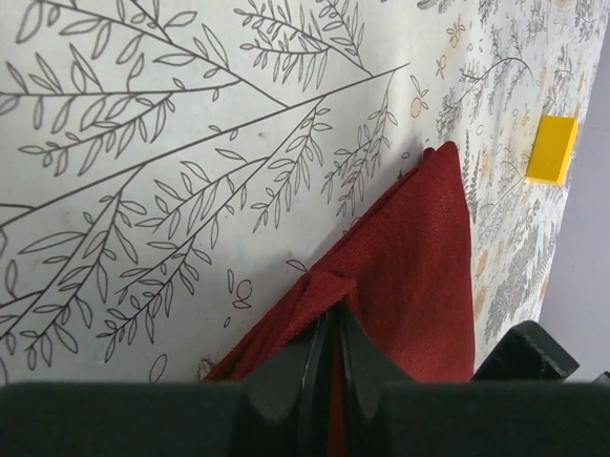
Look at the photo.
### For the next grasp on the yellow block, shift left or shift right? Tell me briefly.
Right, no doubt.

### Along the approach axis only, how far from the fingertips to the yellow block? Measure in cm. Tell me briefly.
Approximately 21.9 cm.

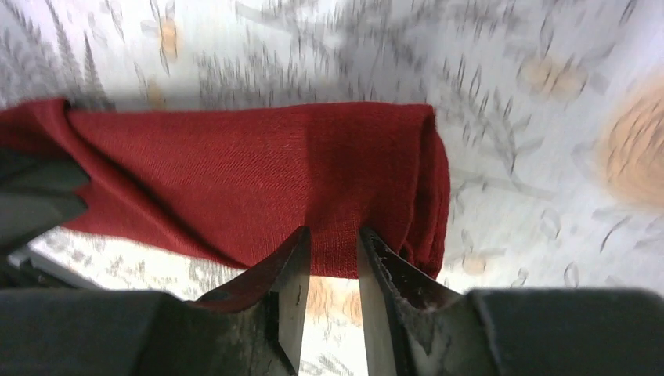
### For the next grasp on the red cloth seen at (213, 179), shift left or shift right? Tell me briefly.
Left, no doubt.

### Along the approach axis only, how far from the fingertips to the red cloth? Measure in cm. Tell me briefly.
Approximately 2.5 cm.

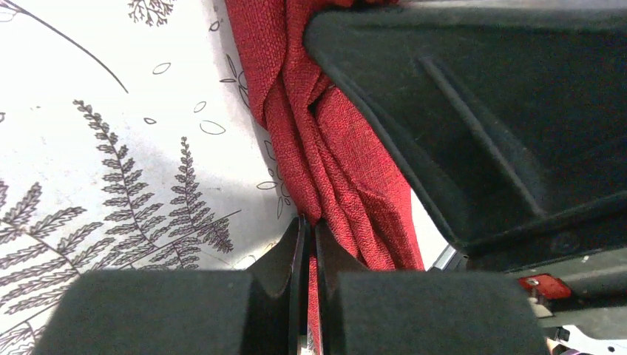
### For the next grasp on the cloth seen at (347, 185), shift left or shift right? Tell me briefly.
Right, no doubt.

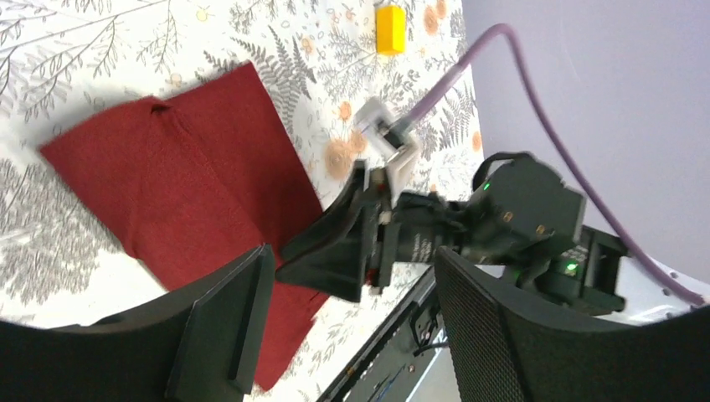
### For the next grasp on the cloth seen at (186, 186), shift left or shift right? Tell me briefly.
Left, no doubt.

